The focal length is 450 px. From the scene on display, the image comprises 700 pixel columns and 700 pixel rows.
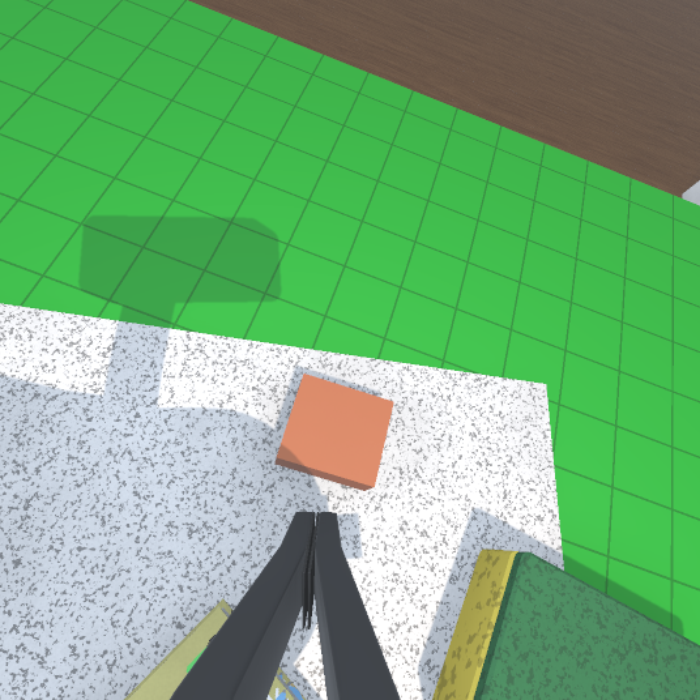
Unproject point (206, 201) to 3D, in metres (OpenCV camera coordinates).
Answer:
(-0.066, -0.068, 0.207)

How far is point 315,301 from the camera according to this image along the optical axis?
0.199m

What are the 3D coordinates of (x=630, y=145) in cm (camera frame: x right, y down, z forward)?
(81.8, -59.7, 132.0)

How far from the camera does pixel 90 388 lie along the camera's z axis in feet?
0.546

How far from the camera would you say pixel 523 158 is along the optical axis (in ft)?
0.843

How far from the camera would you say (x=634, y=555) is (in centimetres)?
18.3

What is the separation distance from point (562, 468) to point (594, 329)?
0.240ft

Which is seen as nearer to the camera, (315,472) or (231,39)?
(315,472)

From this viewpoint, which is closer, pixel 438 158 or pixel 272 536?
pixel 272 536

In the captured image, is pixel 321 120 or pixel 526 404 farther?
pixel 321 120

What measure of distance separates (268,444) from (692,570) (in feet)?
0.586

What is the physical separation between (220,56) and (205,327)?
0.161m

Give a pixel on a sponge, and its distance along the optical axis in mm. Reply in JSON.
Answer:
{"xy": [562, 647], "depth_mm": 134}

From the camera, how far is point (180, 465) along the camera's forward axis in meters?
0.163

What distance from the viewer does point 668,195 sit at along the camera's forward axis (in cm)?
26.9

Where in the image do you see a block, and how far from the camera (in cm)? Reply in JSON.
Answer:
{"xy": [336, 434], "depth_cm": 16.1}

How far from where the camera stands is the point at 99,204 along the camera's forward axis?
0.196 metres

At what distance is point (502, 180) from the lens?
0.247 meters

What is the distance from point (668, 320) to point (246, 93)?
0.815ft
